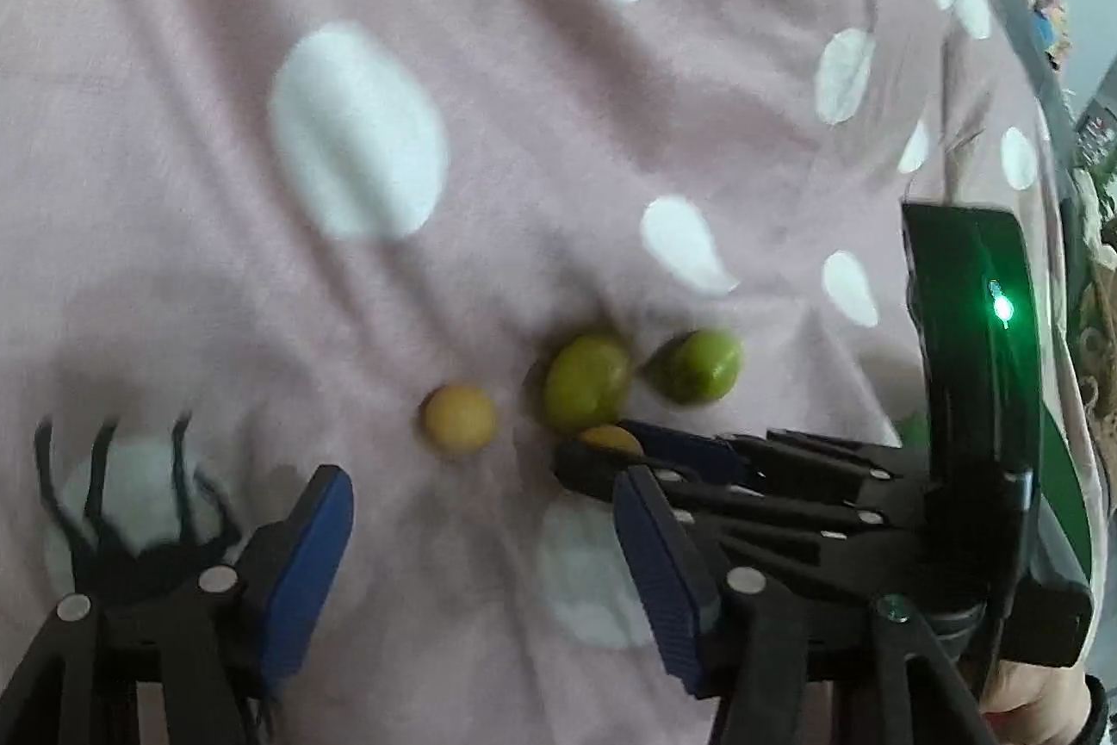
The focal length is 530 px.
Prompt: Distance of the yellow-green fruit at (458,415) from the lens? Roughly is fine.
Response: About 7 in

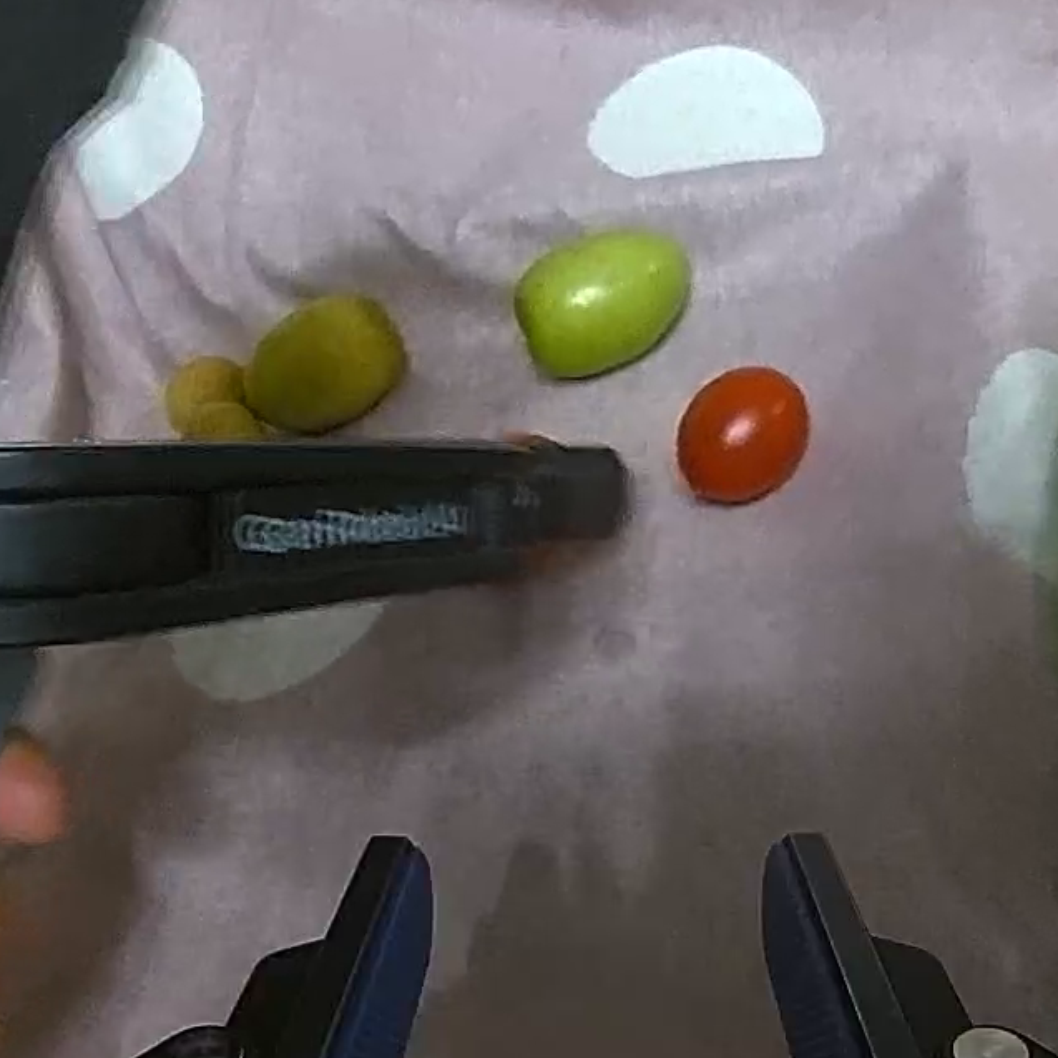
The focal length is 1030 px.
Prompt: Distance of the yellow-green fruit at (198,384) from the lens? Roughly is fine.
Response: About 11 in

